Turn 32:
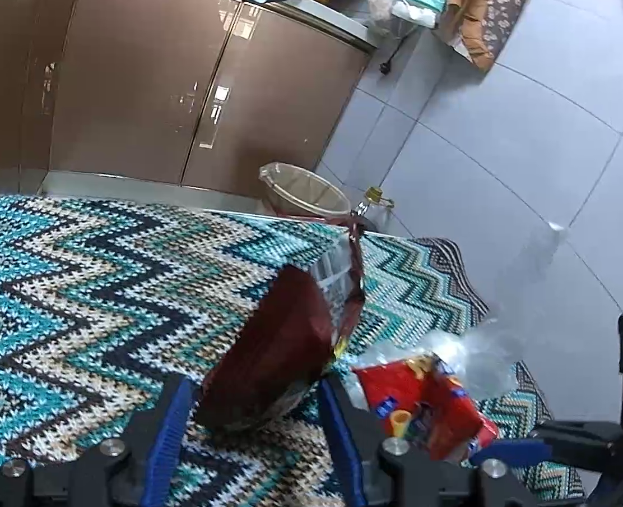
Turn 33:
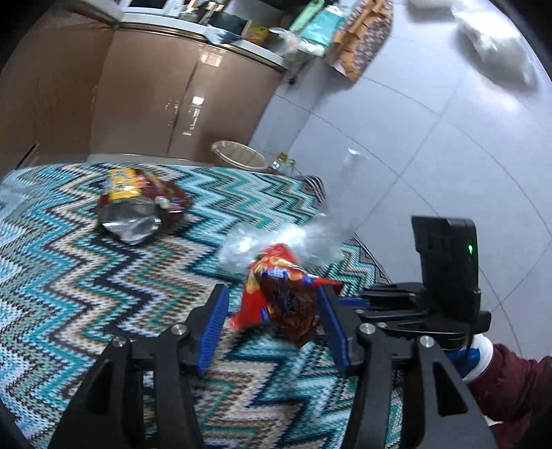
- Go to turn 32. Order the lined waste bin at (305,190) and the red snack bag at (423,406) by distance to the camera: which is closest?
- Going with the red snack bag.
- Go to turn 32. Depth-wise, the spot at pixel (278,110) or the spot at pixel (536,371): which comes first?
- That would be the spot at pixel (536,371).
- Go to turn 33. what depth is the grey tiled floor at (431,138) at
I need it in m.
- Roughly 0.541 metres.
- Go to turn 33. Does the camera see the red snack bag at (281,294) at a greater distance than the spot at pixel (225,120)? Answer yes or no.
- No.
